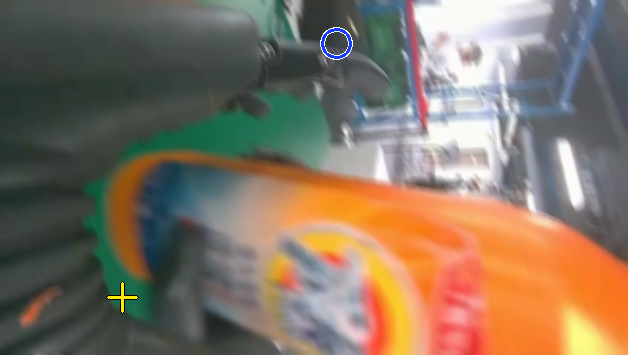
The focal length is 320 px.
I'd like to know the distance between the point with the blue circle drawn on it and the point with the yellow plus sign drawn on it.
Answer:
74.7 centimeters
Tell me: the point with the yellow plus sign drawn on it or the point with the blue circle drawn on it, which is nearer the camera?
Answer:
the point with the yellow plus sign drawn on it
